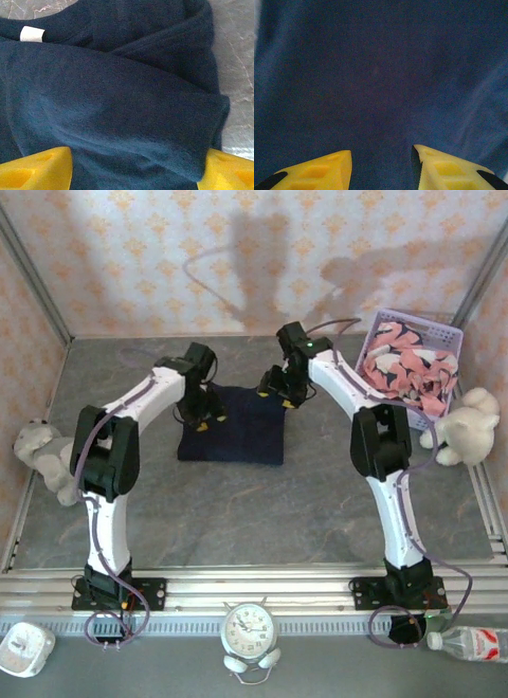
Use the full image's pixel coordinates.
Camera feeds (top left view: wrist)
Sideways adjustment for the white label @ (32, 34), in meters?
left 0.082 meters
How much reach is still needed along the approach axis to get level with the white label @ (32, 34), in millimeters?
99 millimeters
